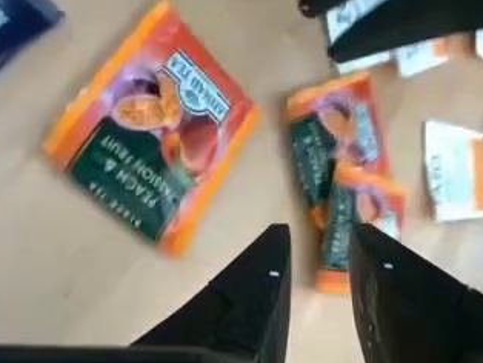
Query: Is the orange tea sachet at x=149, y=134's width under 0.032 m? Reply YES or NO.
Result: NO.
